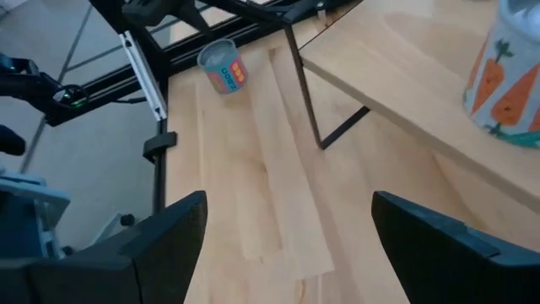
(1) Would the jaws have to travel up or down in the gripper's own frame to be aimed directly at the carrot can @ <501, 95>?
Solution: up
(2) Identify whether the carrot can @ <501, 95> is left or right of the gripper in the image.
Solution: right
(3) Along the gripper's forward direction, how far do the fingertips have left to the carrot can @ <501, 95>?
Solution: 3 centimeters
